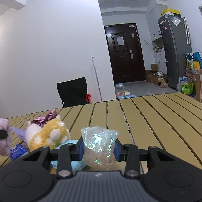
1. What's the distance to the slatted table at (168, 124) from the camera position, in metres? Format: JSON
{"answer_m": 0.278}
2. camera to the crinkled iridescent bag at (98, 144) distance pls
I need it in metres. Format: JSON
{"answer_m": 0.115}
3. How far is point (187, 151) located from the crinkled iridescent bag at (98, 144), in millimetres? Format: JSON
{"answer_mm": 192}
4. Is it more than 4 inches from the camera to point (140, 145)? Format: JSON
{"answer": true}
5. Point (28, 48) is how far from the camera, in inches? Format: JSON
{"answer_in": 61.9}
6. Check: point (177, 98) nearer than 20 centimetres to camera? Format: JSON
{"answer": false}
